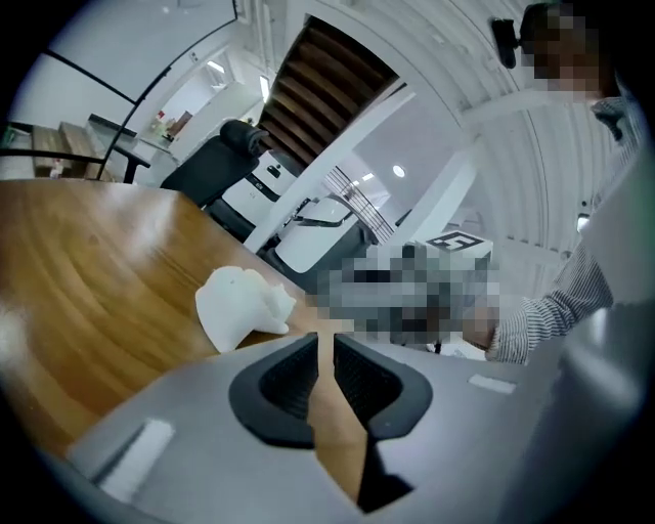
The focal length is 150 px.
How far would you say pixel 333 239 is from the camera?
4.513 feet

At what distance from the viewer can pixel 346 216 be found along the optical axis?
1.37 metres

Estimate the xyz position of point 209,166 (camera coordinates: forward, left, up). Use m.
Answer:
(0.570, 0.570, 0.454)

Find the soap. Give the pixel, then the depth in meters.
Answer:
(241, 304), 0.150 meters

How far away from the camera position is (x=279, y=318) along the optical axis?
0.24 meters

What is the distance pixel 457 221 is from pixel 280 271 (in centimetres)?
621.3

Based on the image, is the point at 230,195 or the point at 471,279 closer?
the point at 471,279

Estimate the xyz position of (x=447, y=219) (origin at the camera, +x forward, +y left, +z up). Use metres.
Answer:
(1.070, -0.997, 0.337)

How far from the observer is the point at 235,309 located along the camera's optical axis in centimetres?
14.7

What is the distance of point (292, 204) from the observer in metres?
1.05

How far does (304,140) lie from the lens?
79.20 inches

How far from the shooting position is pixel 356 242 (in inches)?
56.94

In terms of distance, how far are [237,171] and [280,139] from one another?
2.27 m

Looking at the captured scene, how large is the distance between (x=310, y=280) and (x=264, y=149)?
250.7cm

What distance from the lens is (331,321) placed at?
470 millimetres

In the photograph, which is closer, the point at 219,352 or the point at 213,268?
the point at 219,352

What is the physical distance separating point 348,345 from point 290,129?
9.279 ft

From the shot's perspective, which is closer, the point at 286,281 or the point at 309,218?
the point at 286,281
